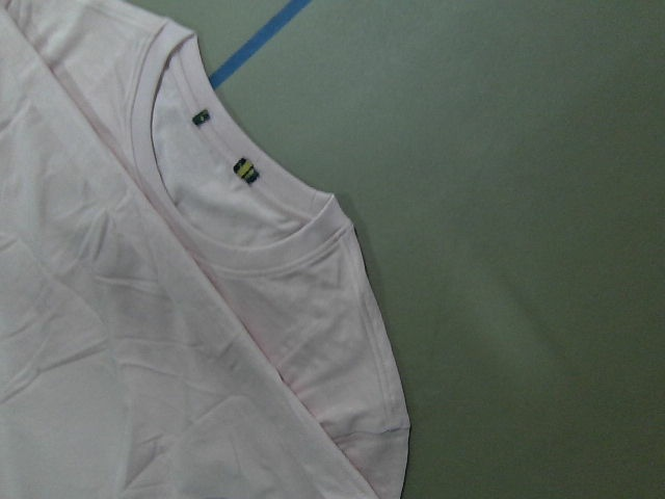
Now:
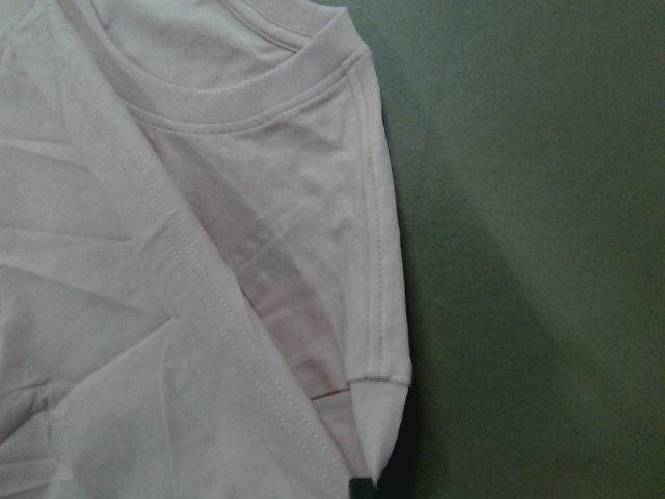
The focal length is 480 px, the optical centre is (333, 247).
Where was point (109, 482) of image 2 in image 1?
out of view
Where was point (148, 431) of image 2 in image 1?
out of view
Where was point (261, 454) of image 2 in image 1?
out of view
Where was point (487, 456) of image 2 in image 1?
out of view
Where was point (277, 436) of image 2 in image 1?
out of view
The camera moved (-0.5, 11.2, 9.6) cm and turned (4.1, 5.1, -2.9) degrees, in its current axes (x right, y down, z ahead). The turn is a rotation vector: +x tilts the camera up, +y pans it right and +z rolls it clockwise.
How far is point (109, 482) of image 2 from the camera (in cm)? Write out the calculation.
In image 1: out of view, so can't triangulate
Depth: about 21.7 cm
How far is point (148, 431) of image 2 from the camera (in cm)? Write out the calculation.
In image 1: out of view, so can't triangulate
Depth: about 21.5 cm
